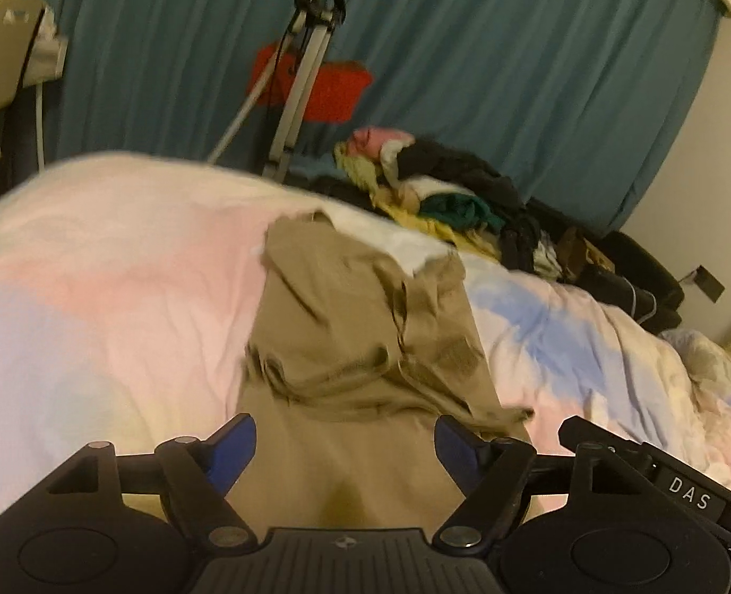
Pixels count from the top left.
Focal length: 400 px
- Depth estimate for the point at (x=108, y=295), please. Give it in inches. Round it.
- I'd say 12 in.
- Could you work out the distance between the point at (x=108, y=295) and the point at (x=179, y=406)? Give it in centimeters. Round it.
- 13 cm
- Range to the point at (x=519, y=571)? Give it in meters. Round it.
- Approximately 0.05 m.
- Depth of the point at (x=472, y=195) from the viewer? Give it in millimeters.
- Estimated at 1214 mm.
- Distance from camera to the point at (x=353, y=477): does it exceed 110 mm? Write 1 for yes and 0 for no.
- 1
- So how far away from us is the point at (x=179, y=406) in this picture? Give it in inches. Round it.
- It's roughly 10 in from the lens.
